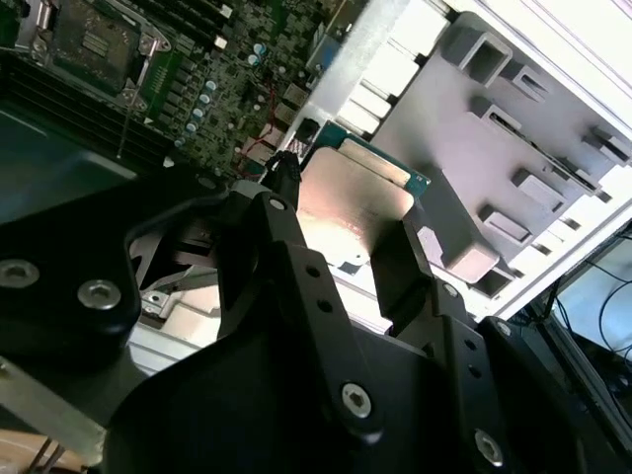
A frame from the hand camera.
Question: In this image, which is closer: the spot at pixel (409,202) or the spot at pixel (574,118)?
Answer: The spot at pixel (409,202)

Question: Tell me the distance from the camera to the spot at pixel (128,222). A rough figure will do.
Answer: 8 centimetres

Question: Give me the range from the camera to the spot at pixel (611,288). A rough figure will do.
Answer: 138 centimetres

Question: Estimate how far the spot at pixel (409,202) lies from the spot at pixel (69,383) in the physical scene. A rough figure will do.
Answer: 12 centimetres

